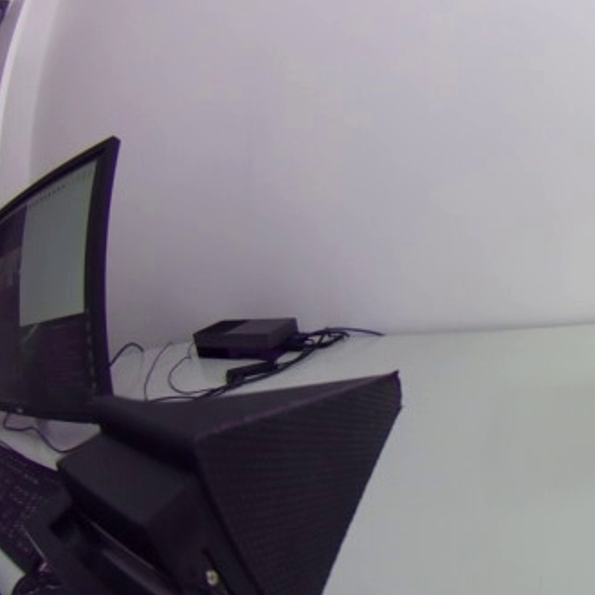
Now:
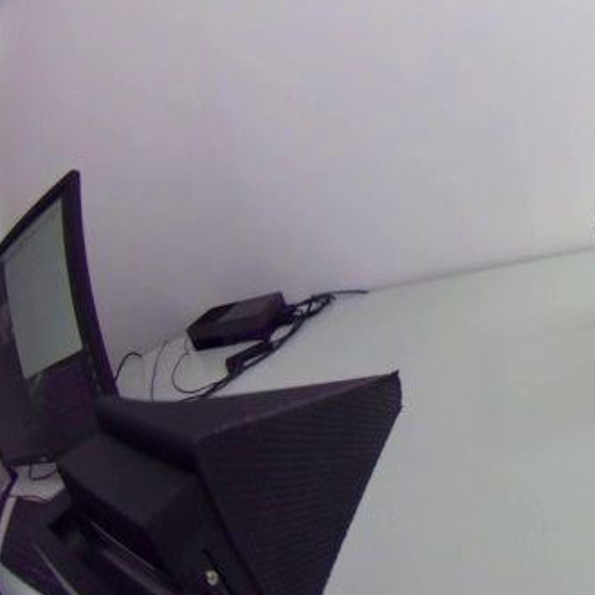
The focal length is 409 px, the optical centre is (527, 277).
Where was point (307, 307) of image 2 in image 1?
[319, 338]
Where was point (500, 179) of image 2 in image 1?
[532, 238]
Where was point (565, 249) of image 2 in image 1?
[593, 319]
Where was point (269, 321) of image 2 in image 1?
[278, 344]
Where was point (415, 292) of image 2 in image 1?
[432, 341]
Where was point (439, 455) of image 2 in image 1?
[434, 498]
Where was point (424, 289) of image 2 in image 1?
[441, 338]
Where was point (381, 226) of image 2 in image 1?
[407, 269]
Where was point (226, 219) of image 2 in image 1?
[253, 235]
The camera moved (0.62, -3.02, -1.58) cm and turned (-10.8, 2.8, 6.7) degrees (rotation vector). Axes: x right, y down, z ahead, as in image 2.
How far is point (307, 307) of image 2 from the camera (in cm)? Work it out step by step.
Same point in image 1: (319, 338)
Lens distortion: too large to triangulate
Estimated depth ≈ 78.2 cm
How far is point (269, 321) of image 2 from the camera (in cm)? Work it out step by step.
Same point in image 1: (278, 344)
Lens distortion: too large to triangulate
Estimated depth ≈ 70.5 cm
